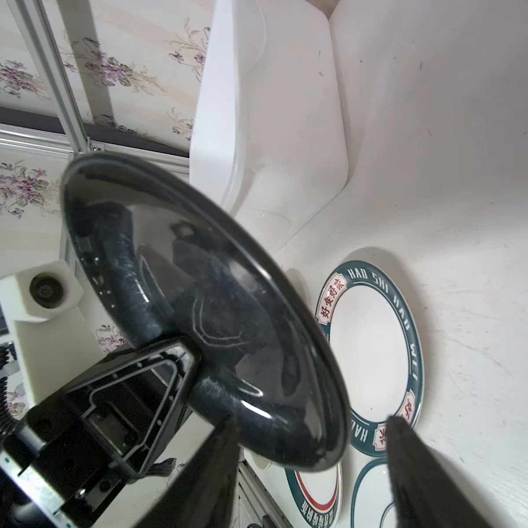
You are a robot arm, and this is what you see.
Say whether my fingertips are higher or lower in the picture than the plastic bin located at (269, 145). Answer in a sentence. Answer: In the picture, the fingertips appear lower than the plastic bin located at (269, 145).
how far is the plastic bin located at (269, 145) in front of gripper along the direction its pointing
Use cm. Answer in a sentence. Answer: The fingertips would draw even with the plastic bin located at (269, 145) after a forward move of 24.1 cm.
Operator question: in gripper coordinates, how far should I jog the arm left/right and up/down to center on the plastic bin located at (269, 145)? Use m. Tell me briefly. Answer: Go 0.038 m left and 0.054 m up.
